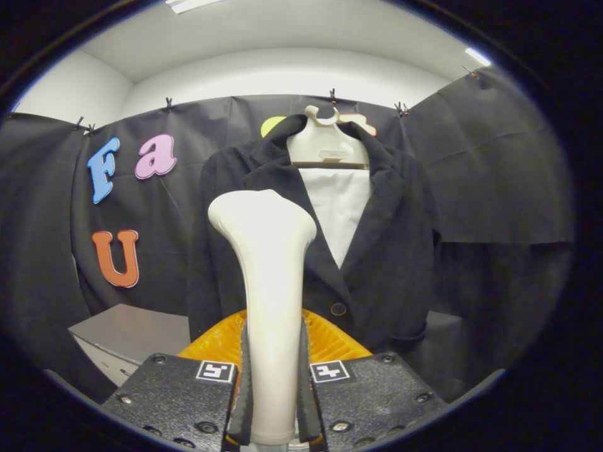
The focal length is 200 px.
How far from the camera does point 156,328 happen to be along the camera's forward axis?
0.38m

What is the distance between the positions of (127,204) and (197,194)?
632mm

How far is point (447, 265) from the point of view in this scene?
0.72m

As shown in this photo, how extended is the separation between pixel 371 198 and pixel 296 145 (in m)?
0.15

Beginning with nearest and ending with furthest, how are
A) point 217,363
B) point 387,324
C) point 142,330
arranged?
point 217,363 < point 387,324 < point 142,330

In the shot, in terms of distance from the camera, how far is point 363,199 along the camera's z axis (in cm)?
28.2

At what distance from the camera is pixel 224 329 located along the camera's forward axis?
9.9 centimetres

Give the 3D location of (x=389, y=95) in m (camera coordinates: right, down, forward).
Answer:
(0.542, -0.852, 0.831)

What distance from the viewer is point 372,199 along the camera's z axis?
27.5 centimetres

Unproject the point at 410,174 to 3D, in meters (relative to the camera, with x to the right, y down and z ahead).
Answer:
(0.195, -0.102, 0.309)

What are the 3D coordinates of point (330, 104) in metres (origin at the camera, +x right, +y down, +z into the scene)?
(0.159, -0.669, 0.799)

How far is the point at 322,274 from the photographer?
246mm

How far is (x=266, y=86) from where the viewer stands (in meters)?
0.74

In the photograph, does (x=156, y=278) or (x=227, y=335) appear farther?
(x=156, y=278)

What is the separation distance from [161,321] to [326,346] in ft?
1.99

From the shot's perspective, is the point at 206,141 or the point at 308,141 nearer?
the point at 308,141

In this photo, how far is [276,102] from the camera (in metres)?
0.74

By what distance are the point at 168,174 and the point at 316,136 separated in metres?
0.64

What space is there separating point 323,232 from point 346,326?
15.7 centimetres

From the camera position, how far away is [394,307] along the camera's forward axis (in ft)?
0.88

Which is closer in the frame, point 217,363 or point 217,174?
point 217,363

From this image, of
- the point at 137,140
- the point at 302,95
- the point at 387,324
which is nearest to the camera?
the point at 387,324

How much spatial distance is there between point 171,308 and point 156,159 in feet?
2.33
